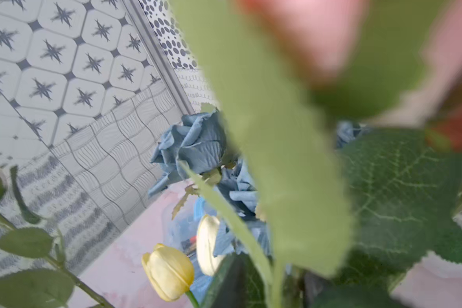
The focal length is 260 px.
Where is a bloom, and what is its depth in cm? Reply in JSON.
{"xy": [170, 271], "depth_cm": 21.8}
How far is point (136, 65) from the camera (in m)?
0.73
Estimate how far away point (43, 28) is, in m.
0.57
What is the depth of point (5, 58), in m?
0.53
